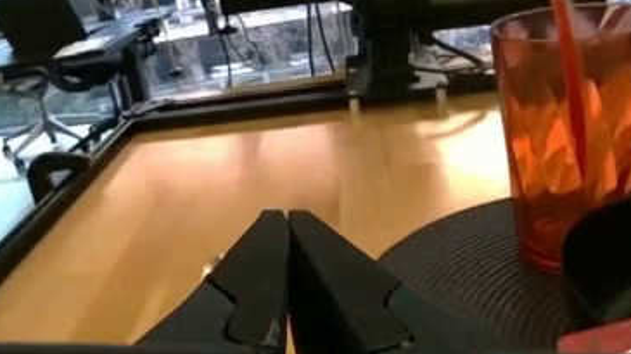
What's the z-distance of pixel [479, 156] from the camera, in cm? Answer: 57.4 centimetres
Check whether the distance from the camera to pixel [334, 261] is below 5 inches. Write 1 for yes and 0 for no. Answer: 1
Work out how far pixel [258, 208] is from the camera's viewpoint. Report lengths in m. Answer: 0.530 metres
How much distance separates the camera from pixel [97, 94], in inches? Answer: 123.5 inches
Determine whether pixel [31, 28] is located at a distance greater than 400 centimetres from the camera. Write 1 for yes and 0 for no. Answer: 0
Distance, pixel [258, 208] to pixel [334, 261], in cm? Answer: 45.2 centimetres
